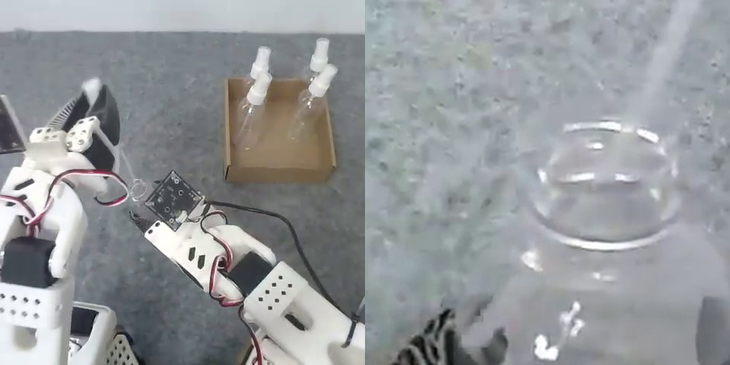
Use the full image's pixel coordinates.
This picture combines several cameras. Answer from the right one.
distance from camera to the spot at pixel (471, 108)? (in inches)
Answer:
11.6 in
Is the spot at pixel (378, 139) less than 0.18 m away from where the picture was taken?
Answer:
no
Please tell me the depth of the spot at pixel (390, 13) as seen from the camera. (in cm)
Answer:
32.1 cm
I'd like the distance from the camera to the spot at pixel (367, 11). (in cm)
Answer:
32.0 cm
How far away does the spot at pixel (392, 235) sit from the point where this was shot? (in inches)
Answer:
10.1 in
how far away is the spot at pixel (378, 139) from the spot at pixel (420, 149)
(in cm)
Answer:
1.6 cm
